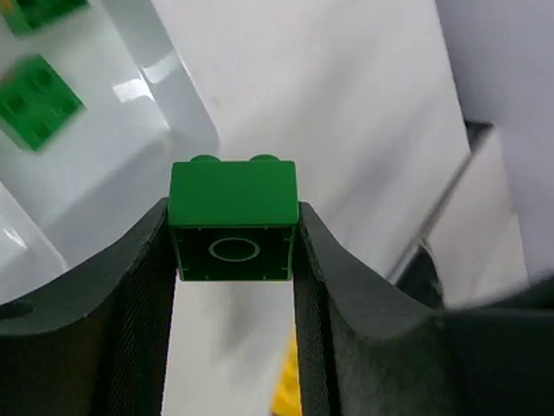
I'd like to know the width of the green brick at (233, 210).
3.0 centimeters
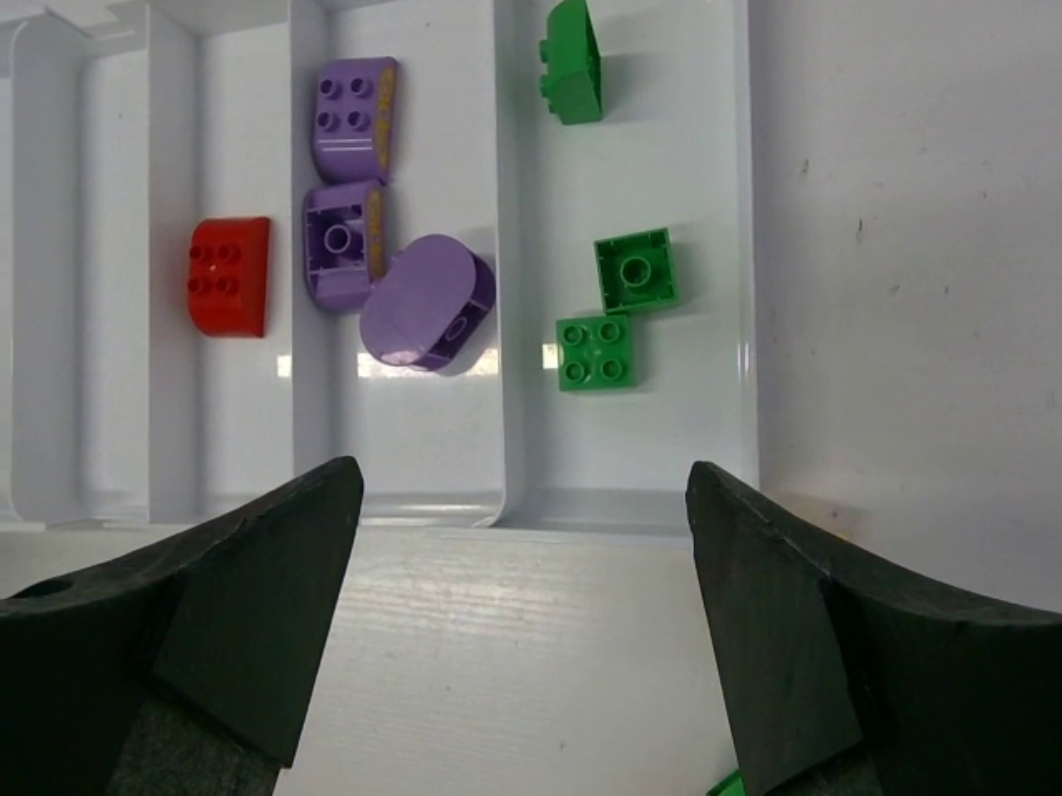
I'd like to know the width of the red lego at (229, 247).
3.6 centimeters
